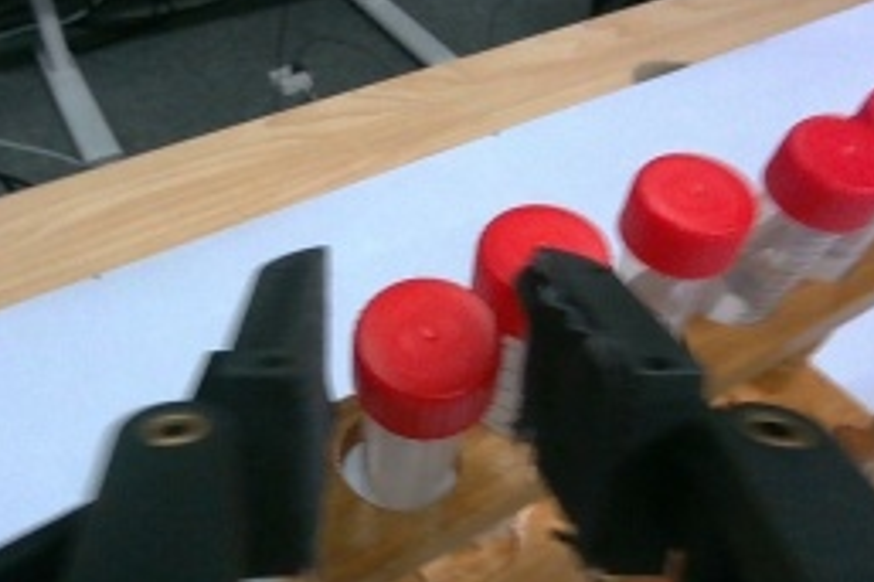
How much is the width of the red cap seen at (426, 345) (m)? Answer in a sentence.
Side to side, the width of the red cap seen at (426, 345) is about 0.016 m.

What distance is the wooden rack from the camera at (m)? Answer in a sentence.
The scene depth at the wooden rack is 0.193 m.

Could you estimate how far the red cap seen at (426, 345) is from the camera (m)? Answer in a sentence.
From where the picture was taken, the red cap seen at (426, 345) is about 0.086 m away.

